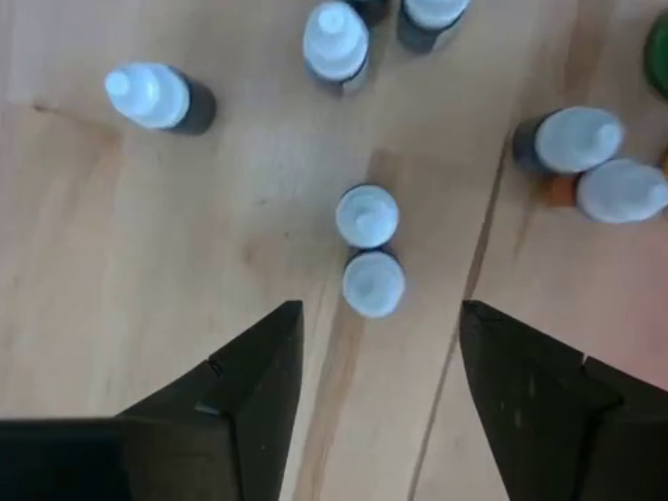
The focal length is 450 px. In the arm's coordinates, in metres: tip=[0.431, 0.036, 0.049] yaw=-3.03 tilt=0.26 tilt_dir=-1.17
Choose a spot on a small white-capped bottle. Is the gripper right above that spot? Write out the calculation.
Small white-capped bottle: at (624, 189)
Where the gripper would land: (391, 310)
Error right in the picture ≈ 0.060 m
Error up in the picture ≈ 0.034 m
Picture right, in the arm's axes = (cos(yaw), sin(yaw)) = (cos(-3.03), sin(-3.03)) = (-0.994, -0.111)
Picture up, in the arm's axes = (-sin(yaw), cos(yaw)) = (0.111, -0.994)
Move = error right × picture right + error up × picture up = 0.060 × (-0.994, -0.111) + 0.034 × (0.111, -0.994) = (-0.056, -0.040) m
Goal = tip + move = (0.431, 0.036) + (-0.056, -0.040) = (0.375, -0.004) m
Length of the move = √((-0.056)² + (-0.040)²) = 0.069 m
Lined up (within 0.02 m)? 0.069 ≥ 0.02, so no
